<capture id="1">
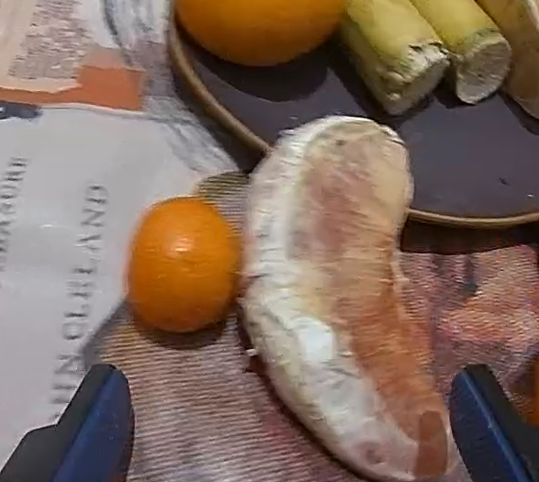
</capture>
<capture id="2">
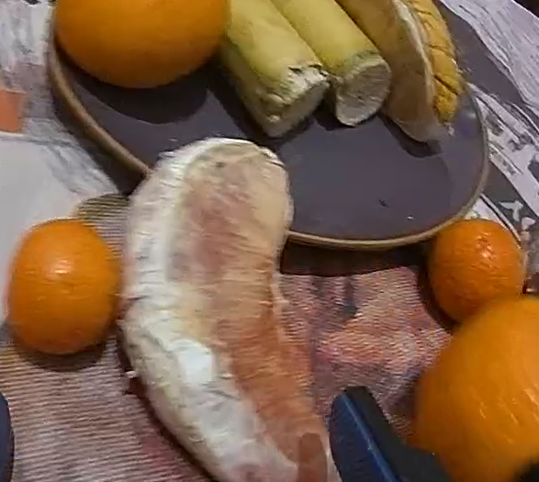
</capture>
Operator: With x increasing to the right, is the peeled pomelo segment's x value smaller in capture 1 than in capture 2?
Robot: no
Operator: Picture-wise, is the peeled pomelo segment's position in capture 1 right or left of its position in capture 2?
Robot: right
